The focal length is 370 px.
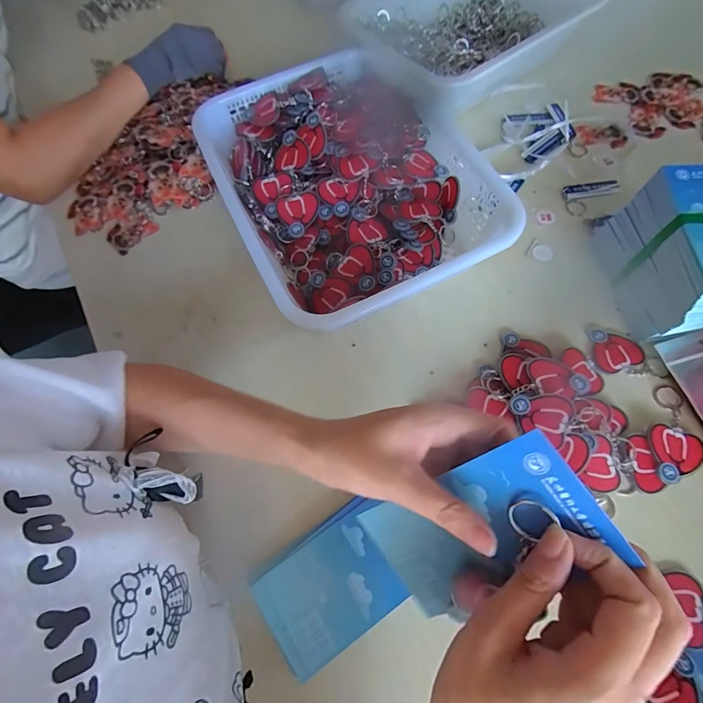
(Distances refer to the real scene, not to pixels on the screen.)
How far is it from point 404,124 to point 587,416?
0.372 meters

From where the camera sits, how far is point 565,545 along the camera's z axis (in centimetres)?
18.0

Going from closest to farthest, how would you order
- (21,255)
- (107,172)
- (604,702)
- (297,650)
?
(604,702)
(297,650)
(107,172)
(21,255)

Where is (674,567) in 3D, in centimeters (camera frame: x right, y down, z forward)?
(27.1, 18.1, 31.4)

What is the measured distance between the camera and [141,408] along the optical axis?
294mm

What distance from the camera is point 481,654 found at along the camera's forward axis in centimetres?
17.2

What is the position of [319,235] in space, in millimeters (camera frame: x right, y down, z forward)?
(-38, -138, 445)

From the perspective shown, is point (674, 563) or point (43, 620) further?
point (674, 563)

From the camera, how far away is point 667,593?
169 mm

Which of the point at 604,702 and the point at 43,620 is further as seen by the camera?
the point at 43,620

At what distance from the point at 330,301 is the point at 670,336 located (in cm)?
34.4

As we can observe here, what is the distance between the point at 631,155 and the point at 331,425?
568 millimetres

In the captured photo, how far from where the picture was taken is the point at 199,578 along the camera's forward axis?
0.869ft

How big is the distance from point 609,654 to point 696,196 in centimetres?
38.3

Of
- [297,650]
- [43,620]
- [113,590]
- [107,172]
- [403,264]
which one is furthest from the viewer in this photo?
[107,172]

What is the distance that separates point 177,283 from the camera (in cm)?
46.7

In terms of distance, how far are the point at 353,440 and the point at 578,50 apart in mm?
1017

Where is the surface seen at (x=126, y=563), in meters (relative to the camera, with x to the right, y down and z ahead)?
(-0.128, 0.121, 0.214)

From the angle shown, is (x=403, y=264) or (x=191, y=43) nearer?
(x=403, y=264)

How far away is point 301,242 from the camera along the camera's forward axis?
17.61 inches

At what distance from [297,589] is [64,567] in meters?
0.181

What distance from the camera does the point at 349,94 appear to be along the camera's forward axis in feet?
1.542

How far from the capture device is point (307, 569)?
31.6cm
